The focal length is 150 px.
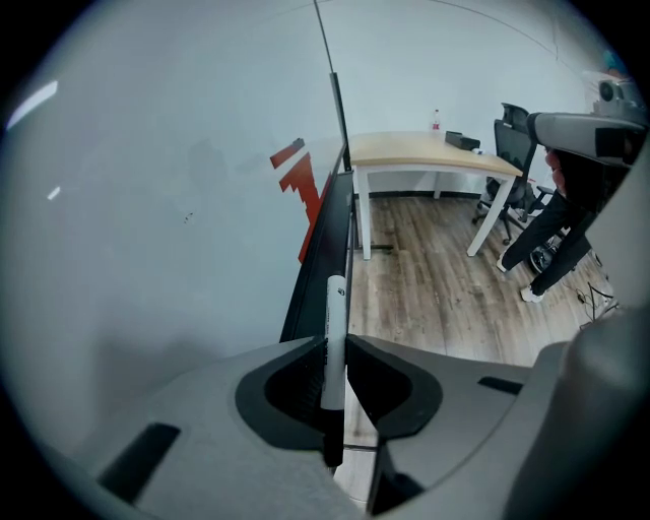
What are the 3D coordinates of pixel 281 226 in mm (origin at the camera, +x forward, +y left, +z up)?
(131, 43, 30)

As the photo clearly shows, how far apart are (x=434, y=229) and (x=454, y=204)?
0.62 m

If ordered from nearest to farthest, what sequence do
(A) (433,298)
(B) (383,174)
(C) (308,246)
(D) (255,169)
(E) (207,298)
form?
(E) (207,298)
(D) (255,169)
(C) (308,246)
(A) (433,298)
(B) (383,174)

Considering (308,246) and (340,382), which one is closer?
(340,382)

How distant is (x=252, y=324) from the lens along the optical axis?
91 mm

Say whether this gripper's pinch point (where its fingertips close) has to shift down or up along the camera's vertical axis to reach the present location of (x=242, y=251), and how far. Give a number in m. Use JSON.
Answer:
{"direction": "up", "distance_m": 0.059}

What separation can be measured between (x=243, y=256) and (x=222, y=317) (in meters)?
0.04

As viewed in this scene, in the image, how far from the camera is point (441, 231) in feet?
4.17

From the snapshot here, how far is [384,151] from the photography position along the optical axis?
2.345 ft

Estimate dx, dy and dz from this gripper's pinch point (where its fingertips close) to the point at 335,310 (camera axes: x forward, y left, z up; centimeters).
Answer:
(1.0, 0.4, 1.3)

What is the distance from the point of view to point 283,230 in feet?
0.44

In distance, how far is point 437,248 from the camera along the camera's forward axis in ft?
3.81

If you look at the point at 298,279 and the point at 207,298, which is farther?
the point at 298,279

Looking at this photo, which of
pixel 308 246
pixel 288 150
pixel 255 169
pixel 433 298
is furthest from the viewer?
pixel 433 298

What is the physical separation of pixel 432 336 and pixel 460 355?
21.8 centimetres

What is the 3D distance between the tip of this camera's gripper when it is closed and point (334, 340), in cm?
0.9

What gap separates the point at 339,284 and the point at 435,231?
155.1cm

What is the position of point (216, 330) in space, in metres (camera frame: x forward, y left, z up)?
(0.064, 0.058, -0.036)

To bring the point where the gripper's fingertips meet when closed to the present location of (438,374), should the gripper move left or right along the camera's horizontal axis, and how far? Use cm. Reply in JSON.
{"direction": "right", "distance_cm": 3.6}

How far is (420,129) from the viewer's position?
1120 millimetres

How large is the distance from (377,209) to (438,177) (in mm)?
846

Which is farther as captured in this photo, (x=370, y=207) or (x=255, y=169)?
(x=370, y=207)

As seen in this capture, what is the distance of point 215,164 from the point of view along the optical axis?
0.201ft

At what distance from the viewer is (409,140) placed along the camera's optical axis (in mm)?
858

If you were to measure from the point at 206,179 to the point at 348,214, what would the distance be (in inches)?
8.04

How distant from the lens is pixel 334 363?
100 millimetres

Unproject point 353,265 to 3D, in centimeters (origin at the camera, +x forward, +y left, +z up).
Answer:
(121.9, -19.0, -4.1)
